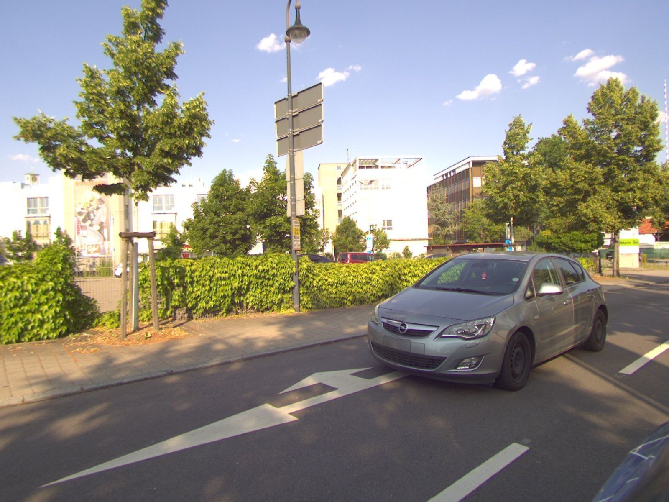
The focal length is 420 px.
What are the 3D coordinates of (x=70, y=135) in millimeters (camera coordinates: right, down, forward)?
(-3737, -1572, 5645)

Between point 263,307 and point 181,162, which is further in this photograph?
point 263,307

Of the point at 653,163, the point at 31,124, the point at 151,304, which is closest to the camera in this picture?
the point at 31,124

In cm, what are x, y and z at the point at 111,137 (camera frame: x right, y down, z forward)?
(-353, -172, 634)

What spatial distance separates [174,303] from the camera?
7.68 m

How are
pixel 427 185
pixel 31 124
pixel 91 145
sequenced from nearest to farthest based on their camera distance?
pixel 31 124 < pixel 91 145 < pixel 427 185

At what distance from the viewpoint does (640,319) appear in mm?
9025

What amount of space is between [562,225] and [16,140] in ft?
78.5

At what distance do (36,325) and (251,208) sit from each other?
504 inches

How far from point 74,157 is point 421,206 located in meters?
72.8

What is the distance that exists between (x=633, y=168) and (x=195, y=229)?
2315 cm

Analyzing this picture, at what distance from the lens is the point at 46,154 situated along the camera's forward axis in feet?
18.8

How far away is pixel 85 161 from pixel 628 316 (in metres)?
10.9

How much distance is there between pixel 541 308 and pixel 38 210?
71739 mm

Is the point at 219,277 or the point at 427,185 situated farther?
the point at 427,185

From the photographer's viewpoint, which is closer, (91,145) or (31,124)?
(31,124)

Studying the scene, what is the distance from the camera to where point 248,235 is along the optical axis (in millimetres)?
25276

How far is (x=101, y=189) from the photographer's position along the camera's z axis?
6.25 metres

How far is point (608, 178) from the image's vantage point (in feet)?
75.9

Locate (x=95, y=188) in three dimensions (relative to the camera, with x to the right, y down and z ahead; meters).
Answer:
(-3.65, -0.91, 6.14)

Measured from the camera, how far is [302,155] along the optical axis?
921 centimetres

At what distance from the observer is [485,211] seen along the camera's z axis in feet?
51.0

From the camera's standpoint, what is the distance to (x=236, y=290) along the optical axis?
27.1ft
